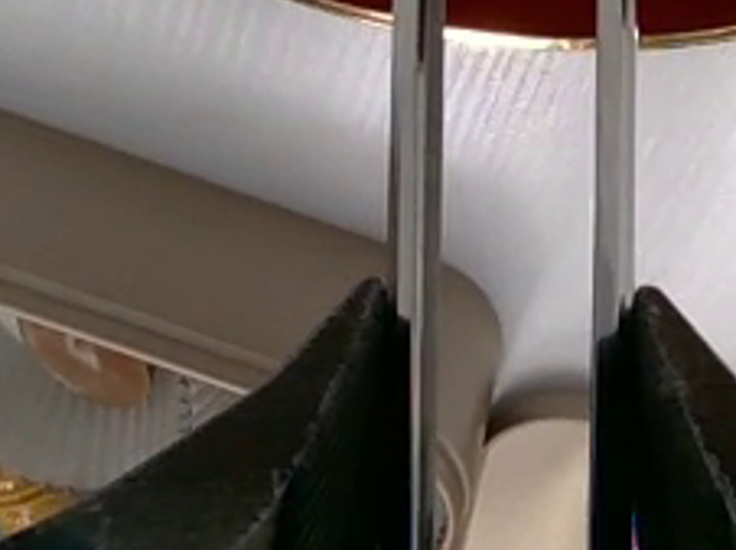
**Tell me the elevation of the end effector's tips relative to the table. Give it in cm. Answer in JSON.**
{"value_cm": 11}

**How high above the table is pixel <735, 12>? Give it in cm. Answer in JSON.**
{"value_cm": 2}

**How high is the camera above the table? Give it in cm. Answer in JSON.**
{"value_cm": 24}

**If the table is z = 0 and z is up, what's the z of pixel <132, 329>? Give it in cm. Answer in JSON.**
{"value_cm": 5}

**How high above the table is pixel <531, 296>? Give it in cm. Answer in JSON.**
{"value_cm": 0}

